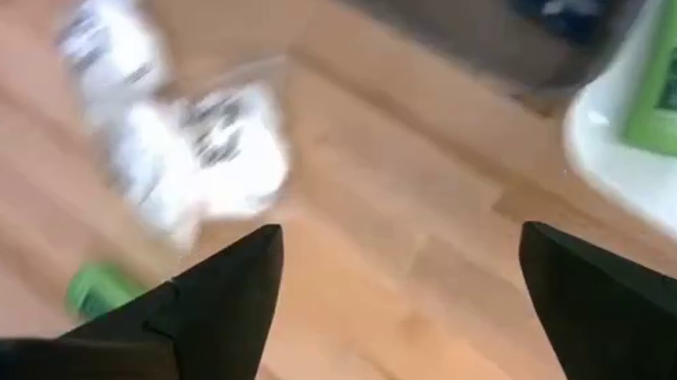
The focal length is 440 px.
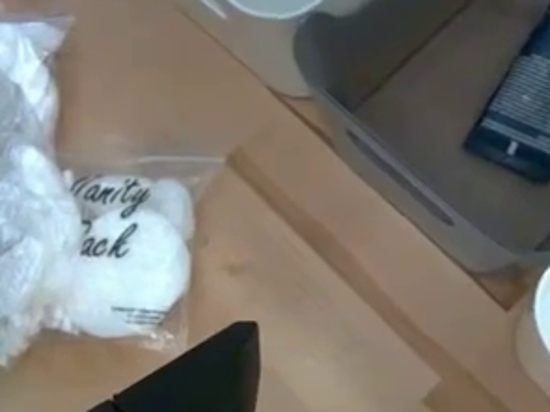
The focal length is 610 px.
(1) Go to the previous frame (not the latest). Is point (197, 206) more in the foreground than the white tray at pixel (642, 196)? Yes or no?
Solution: No
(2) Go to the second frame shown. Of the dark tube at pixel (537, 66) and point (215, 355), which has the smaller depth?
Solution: Point (215, 355)
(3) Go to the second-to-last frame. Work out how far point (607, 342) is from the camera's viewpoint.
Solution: 0.078 m
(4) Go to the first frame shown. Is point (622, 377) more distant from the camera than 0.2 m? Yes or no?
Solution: No
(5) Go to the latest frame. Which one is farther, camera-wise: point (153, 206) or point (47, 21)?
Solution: Point (47, 21)
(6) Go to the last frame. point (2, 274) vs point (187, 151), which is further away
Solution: Point (187, 151)
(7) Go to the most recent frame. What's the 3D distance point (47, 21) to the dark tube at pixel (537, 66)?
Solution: 0.256 m
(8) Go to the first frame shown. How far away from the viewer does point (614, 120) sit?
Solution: 0.206 m
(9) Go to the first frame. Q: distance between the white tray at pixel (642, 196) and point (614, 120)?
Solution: 0.042 m
